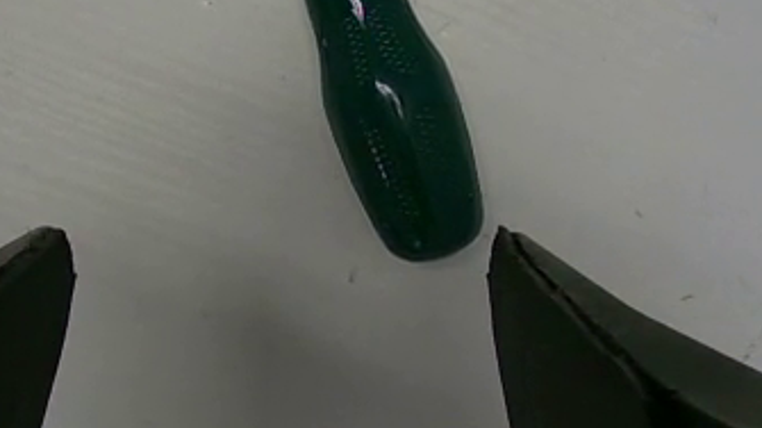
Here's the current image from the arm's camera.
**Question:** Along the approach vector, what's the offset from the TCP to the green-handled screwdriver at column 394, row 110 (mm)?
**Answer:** The green-handled screwdriver at column 394, row 110: 53 millimeters.

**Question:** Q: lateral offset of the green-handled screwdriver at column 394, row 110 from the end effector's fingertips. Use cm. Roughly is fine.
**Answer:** About 2 centimeters to the right, I think.

